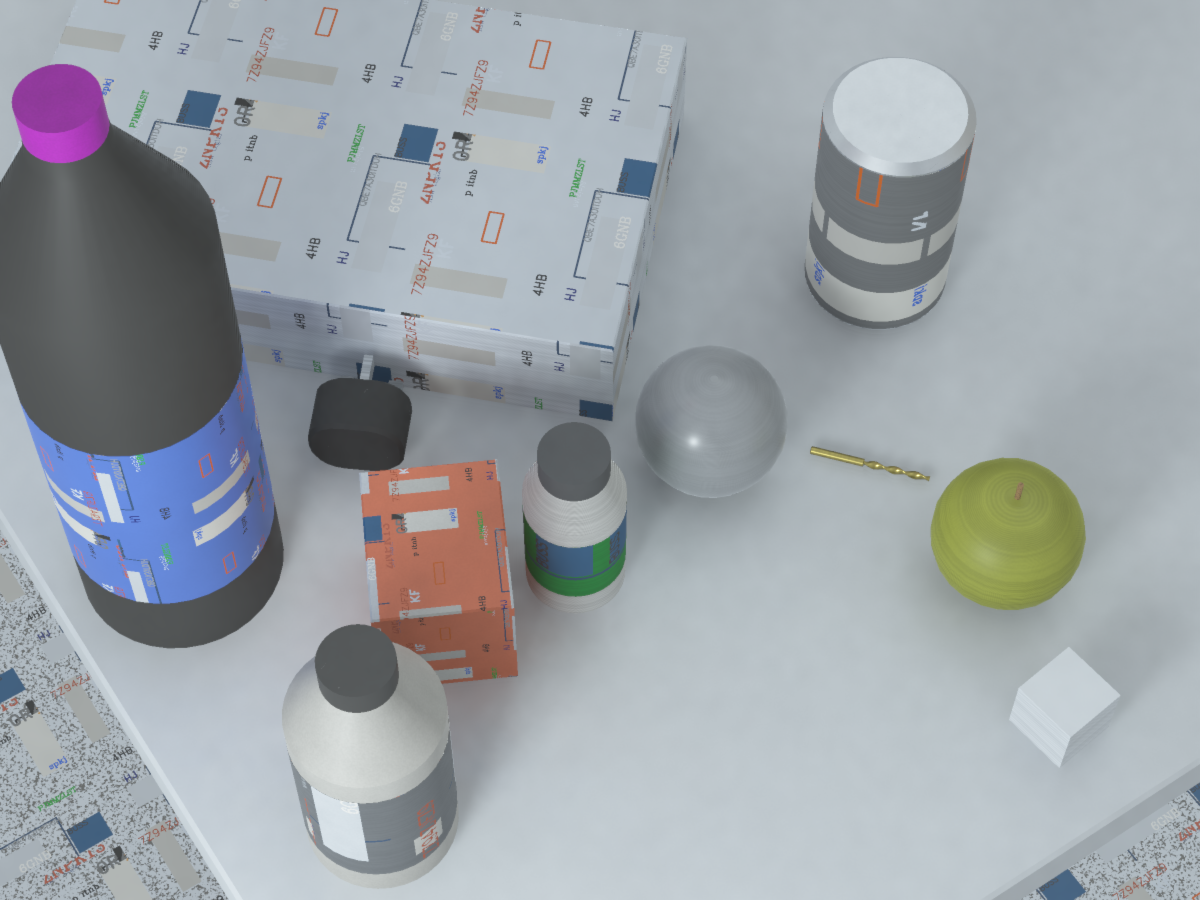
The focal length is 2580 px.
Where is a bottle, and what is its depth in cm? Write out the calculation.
Pixel: (133, 371)
Edge pixels: (12, 378), (239, 331)
Size in pixels = sqrt((239 - 12)^2 + (378 - 331)^2) = 232 px
Physical size ≈ 8.5 cm
Distance = focal length * physical size / size in pixels = 2580 * 8.5 / 232 = 94.5 cm
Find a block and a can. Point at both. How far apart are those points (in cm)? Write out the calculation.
Block: pixel (1064, 707), depth ≈ 105.5 cm
Can: pixel (887, 191), depth ≈ 109.9 cm
Offset across the image ≈ 22.6 cm
Depth offset = 109.9 - 105.5 = 4.4 cm
Total distance = sqrt(offset across the image^2 + depth offset^2) = sqrt(22.6^2 + 4.4^2) = 23.0 cm
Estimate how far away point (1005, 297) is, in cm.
120.0
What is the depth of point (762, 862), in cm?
105.0
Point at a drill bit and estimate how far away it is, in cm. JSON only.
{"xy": [863, 462], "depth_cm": 114.8}
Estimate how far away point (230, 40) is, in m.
1.21
